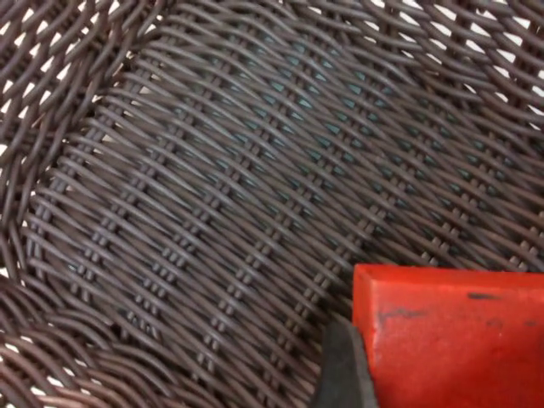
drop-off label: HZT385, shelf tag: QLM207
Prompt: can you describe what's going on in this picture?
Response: it's a close view down into a dark brown woven basket, with gaps in the weave letting light and a bit of teal show through. a scuffed red blocky thing sits at the bottom right, with a dark piece next to it.

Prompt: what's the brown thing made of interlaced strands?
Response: it's a woven wicker-style basket.

Prompt: Distance, the woven basket floor at (213, 213) to the point at (450, 336), in cm?
Response: 9.3

Prompt: Given the woven basket floor at (213, 213) and the point at (450, 336), return the one farther from the camera.
Response: woven basket floor

Prompt: Can you tell how far pixel (201, 59) is from the camera, in cm?
Response: 18.5

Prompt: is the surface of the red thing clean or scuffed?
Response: scuffed, with dark marks

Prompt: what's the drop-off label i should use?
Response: the drop-off label is HZT385.

